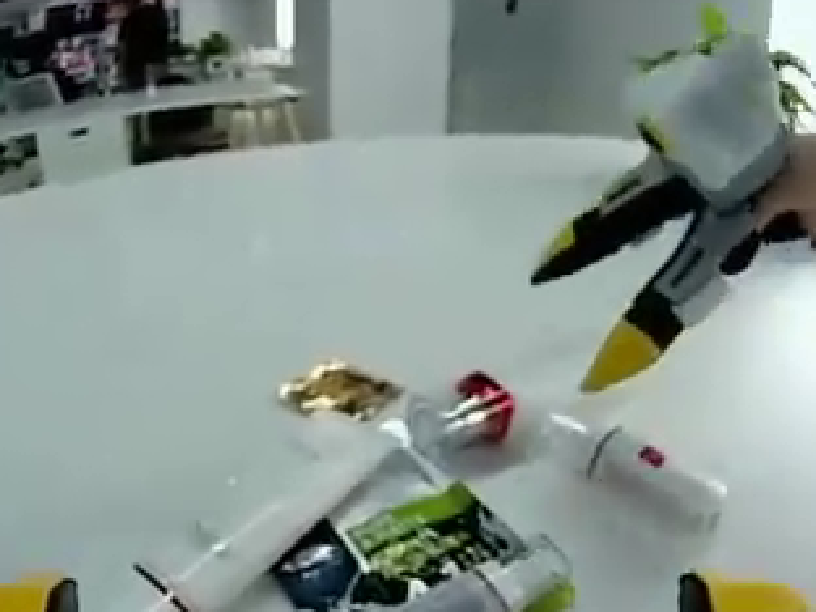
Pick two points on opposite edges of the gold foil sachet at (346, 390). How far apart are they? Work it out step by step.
Actual span ≈ 7.9 cm
Endpoints: (286, 384), (398, 396)
Span in the image = √((398 − 286)² + (396 − 384)²) = 113 px
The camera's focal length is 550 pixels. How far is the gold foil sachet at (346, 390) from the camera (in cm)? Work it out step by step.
Depth = focal length × actual span / span in the image = 550 × 7.9 / 113 = 38.5 cm
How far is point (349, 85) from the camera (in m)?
2.65
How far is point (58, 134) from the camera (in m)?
1.95
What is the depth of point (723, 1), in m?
1.67
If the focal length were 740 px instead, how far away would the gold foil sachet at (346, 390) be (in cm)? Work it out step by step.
Depth = focal length × actual span / span in the image = 740 × 7.9 / 113 = 51.7 cm
